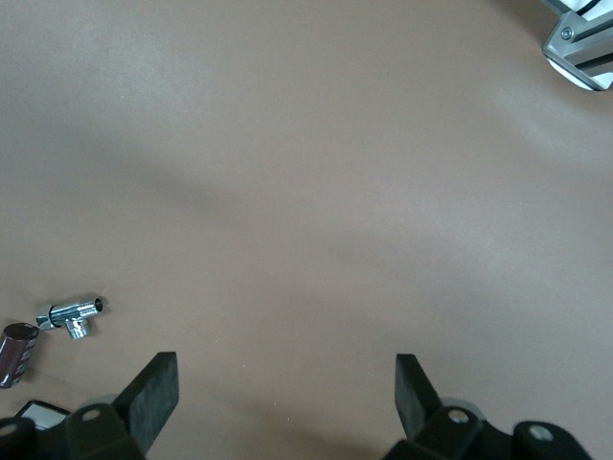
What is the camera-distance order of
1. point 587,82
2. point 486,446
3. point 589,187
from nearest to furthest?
point 486,446
point 587,82
point 589,187

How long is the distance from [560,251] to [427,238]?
0.157 meters

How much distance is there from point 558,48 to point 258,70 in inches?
11.82

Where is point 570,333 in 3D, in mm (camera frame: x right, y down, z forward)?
(310, 119, 438)

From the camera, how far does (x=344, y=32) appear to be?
35.9 centimetres

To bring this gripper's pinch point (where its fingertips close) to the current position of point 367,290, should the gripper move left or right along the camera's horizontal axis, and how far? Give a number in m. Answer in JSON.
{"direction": "right", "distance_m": 0.074}

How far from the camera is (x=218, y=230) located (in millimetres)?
388

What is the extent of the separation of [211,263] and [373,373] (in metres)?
0.224

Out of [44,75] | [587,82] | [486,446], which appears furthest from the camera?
[587,82]

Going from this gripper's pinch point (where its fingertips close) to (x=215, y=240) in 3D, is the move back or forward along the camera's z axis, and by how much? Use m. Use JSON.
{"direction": "forward", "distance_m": 0.225}

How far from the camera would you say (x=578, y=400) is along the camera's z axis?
456mm

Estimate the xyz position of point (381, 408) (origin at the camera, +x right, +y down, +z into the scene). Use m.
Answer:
(0.086, 0.208, 0.440)

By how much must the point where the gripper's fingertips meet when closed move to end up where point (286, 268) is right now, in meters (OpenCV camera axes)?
(-0.014, -0.025, 0.236)

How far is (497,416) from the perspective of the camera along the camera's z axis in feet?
1.486

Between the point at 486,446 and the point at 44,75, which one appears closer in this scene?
the point at 486,446

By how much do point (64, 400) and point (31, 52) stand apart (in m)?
0.363

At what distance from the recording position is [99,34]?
0.346 meters

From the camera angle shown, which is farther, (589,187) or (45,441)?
(589,187)

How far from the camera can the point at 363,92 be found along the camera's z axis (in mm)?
371

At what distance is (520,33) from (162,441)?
1.937 feet

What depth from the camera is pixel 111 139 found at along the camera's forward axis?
0.364 m

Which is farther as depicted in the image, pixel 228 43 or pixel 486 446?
pixel 228 43

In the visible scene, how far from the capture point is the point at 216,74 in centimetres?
35.9

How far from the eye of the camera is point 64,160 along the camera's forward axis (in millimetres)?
365

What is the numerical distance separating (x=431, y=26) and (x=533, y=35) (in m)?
0.107

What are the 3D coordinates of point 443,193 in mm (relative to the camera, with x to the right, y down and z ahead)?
(143, -44, 396)

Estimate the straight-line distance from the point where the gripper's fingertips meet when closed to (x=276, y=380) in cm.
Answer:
28.3
